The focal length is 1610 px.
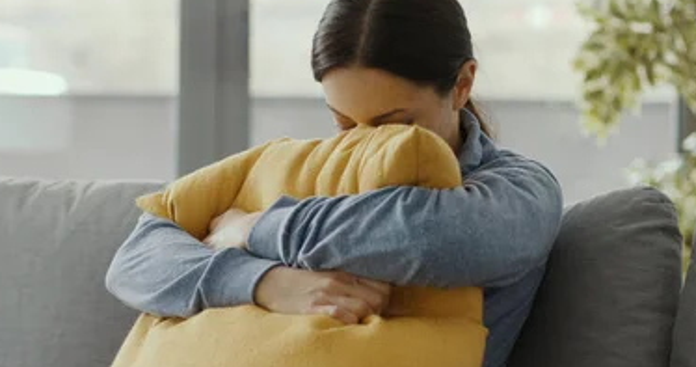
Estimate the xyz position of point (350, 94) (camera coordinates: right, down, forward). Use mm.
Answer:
(3, -111, 2010)

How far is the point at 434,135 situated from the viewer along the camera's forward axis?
74.3 inches

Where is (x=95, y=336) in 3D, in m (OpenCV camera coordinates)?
(-0.37, 0.22, 2.33)

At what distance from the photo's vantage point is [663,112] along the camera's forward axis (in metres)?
4.01

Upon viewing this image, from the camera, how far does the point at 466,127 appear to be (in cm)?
210

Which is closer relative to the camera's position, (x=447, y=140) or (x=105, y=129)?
(x=447, y=140)

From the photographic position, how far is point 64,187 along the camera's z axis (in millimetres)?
2532

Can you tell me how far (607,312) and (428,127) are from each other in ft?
1.03

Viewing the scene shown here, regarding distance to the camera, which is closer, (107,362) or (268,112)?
(107,362)

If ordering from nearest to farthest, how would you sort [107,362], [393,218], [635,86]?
1. [393,218]
2. [107,362]
3. [635,86]

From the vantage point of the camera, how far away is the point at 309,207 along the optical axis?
6.22ft

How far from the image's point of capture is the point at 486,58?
151 inches

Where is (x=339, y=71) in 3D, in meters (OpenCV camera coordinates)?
(-0.01, -0.14, 2.01)

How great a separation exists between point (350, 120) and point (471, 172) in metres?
0.18

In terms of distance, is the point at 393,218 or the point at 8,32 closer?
the point at 393,218

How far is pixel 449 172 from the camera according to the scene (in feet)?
6.19

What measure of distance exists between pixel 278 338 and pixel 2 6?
2.21 m

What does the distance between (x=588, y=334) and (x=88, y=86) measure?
207cm

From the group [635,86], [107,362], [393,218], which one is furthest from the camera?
[635,86]

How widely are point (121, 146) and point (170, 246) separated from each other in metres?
1.79

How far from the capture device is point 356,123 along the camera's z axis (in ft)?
6.82

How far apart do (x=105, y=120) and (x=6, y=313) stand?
1.43 m

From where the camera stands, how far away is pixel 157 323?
2.02 metres
